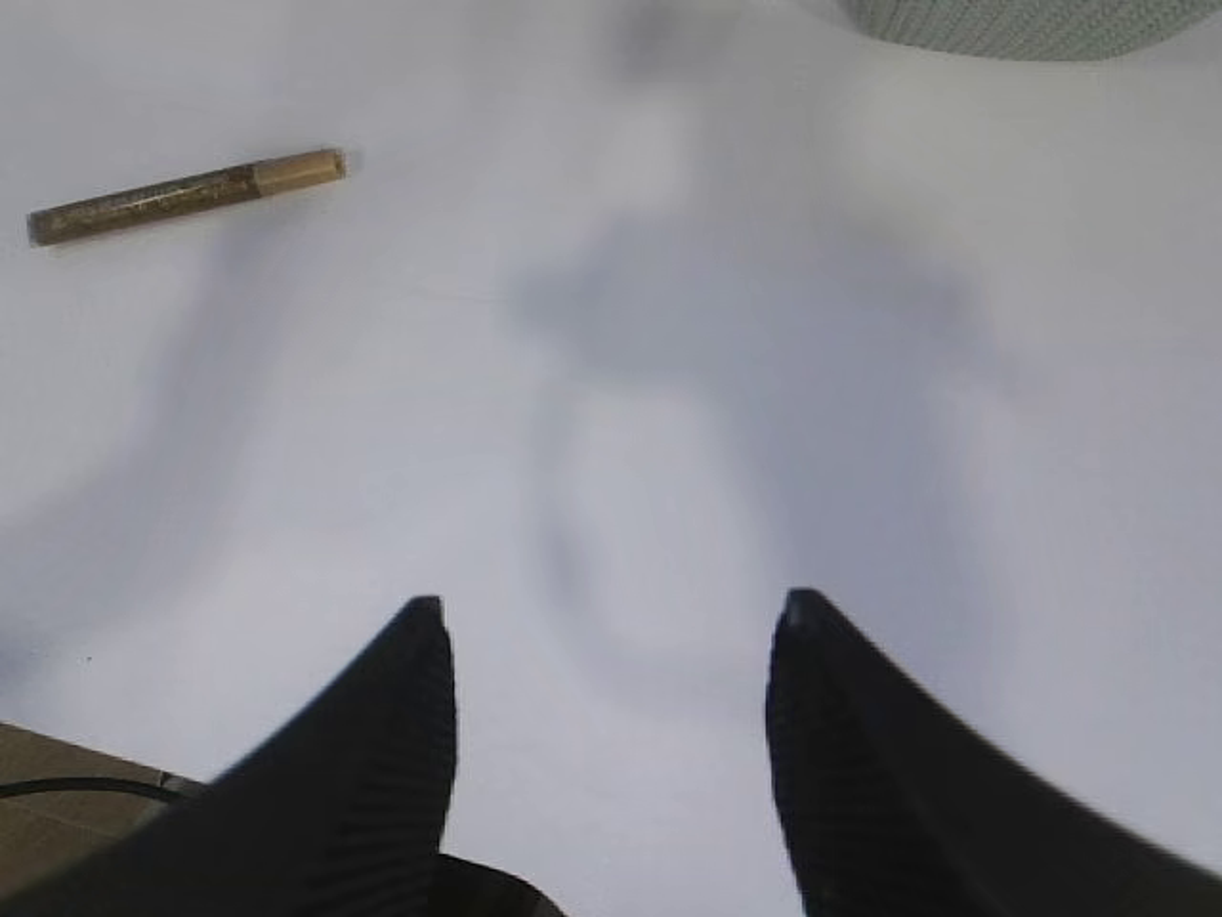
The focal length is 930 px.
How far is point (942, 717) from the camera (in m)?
0.088
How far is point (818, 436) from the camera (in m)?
0.359
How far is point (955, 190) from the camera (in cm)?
36.1
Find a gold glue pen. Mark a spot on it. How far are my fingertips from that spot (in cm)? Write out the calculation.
Where the fingertips would meet: at (606, 619), depth ≈ 12.1 cm
Gold glue pen: at (188, 197), depth ≈ 37.3 cm
Ahead = object depth − fingertip depth = 37.3 − 12.1 = 25.2 cm
Right of the fingertips ≈ -16.7 cm
Down from the fingertips ≈ -11.4 cm
Distance = √(ahead² + right² + down²) = √(25.2² + (-16.7)² + (-11.4)²) = 32.3 cm
